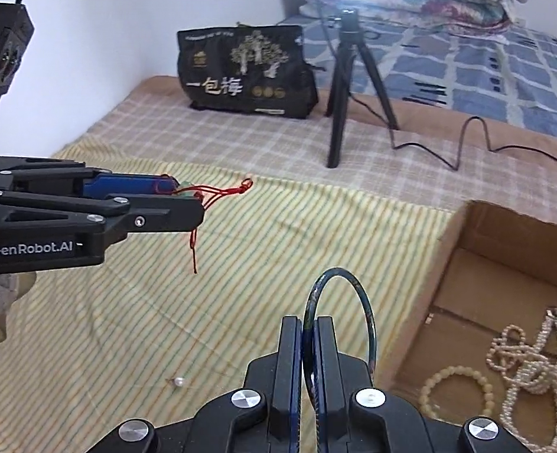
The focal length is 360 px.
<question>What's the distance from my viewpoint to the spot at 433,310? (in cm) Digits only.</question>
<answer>28.8</answer>
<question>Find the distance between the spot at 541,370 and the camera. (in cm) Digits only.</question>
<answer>21.4</answer>
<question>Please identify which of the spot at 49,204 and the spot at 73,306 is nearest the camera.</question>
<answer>spot at 49,204</answer>
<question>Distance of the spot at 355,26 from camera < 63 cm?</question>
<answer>yes</answer>
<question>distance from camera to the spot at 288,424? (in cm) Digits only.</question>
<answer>7.2</answer>
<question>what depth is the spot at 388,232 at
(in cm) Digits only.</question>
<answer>36.2</answer>
